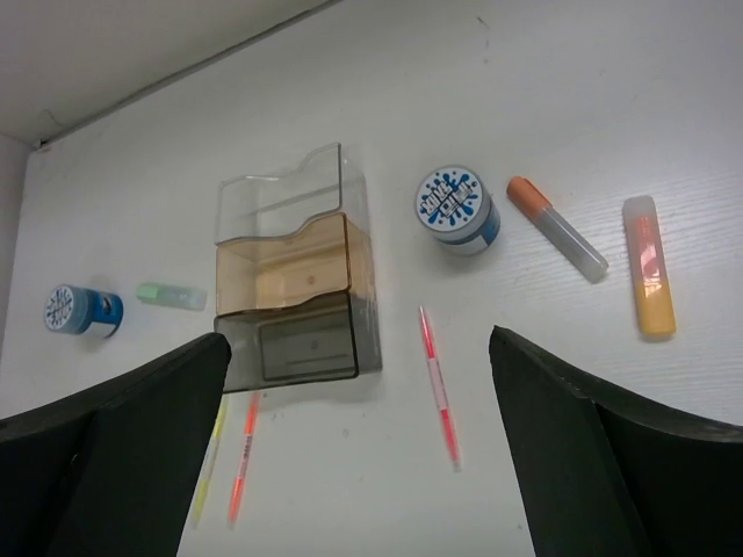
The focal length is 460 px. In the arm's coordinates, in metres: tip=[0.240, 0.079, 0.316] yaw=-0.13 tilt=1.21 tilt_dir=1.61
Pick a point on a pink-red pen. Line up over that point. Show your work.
Pink-red pen: pixel (434, 370)
Going straight down, the gripper lands at: (512, 391)
Error right in the picture ≈ -0.068 m
Error up in the picture ≈ 0.022 m
Picture right, in the arm's axes = (cos(yaw), sin(yaw)) = (cos(-0.13), sin(-0.13)) = (0.992, -0.130)
Picture up, in the arm's axes = (-sin(yaw), cos(yaw)) = (0.130, 0.992)
Move = error right * picture right + error up * picture up = -0.068 * (0.992, -0.130) + 0.022 * (0.130, 0.992) = (-0.065, 0.031) m
Target = tip + move = (0.240, 0.079) + (-0.065, 0.031) = (0.175, 0.110) m
Distance to move = sqrt((-0.065)^2 + 0.031^2) = 0.072 m
Already lined up (within 0.02 m)? 0.072 >= 0.02, so no
